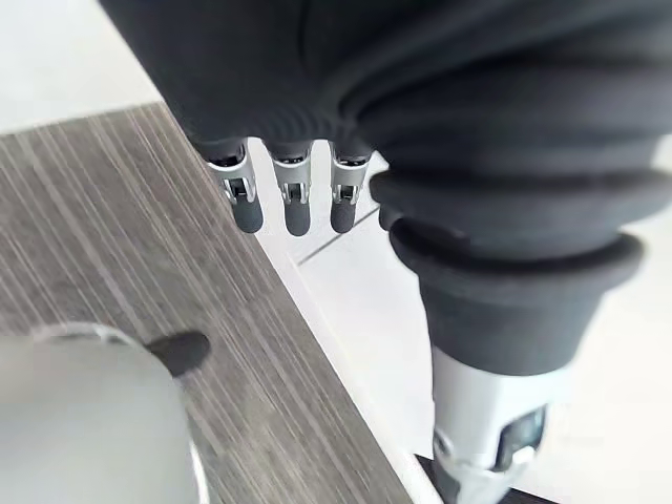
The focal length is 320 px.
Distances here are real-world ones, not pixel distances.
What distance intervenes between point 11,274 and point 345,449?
65.2 cm

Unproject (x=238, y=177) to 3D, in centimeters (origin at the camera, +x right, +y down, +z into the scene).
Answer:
(-4.9, -3.8, 14.6)

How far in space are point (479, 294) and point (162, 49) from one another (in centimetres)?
8.0

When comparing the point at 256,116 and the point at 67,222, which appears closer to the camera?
the point at 256,116

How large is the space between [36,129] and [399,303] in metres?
0.64

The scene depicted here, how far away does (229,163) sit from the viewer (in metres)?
0.14

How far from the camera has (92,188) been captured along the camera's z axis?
0.53m

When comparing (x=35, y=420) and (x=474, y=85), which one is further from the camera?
(x=35, y=420)

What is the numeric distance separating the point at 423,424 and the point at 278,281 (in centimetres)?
38.9

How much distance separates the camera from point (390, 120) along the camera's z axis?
0.200ft

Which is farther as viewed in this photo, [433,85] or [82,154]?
[82,154]

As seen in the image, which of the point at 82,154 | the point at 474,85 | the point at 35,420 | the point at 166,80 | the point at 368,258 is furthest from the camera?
the point at 82,154

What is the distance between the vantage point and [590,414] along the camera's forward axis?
29.5 centimetres

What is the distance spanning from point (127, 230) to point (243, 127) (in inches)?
22.43

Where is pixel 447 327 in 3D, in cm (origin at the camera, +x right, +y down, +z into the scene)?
(2.4, 1.5, 7.3)

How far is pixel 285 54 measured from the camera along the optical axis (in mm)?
62

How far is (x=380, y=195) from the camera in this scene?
7.2cm

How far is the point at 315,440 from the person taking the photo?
0.64 meters

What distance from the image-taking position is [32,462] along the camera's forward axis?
144 mm

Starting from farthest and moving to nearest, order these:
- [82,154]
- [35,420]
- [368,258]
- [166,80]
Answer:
1. [82,154]
2. [368,258]
3. [35,420]
4. [166,80]

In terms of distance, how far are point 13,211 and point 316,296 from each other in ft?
1.63

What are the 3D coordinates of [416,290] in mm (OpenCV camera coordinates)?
(87, 37, 390)

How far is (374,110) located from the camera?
0.205 ft
